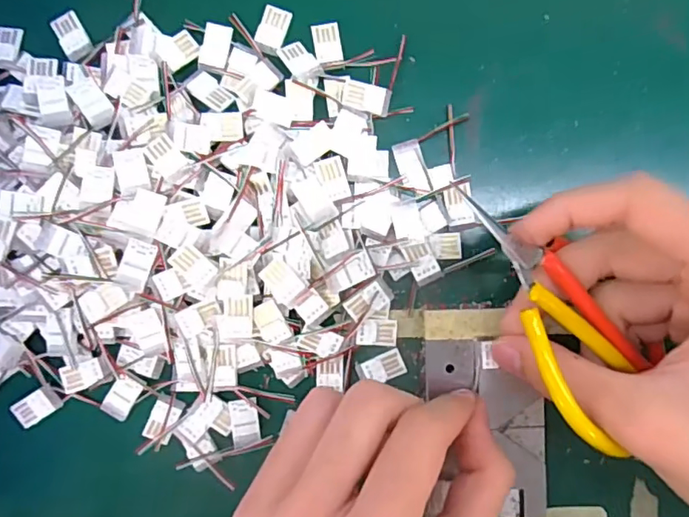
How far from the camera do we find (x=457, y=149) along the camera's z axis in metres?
0.236

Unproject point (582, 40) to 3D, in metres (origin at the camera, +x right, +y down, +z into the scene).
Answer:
(0.103, -0.095, 0.234)

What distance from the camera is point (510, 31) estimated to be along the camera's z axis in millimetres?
235

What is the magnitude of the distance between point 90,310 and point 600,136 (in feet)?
0.736

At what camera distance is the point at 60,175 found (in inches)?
8.99

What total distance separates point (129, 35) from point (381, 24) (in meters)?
0.107

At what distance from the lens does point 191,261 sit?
22.8cm

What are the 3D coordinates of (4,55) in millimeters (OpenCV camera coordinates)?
(-142, -85, 242)

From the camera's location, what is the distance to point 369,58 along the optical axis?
0.783 ft

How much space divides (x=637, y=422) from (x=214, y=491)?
171mm

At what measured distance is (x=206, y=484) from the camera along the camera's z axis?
0.241 meters

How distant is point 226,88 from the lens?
0.790ft

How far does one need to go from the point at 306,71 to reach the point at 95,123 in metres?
0.089

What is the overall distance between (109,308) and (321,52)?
0.137m

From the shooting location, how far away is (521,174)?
0.236 meters

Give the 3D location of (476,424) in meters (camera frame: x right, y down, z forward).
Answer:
(0.050, 0.062, 0.205)

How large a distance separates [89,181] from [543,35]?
0.199 meters

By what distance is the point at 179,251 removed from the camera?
0.745ft
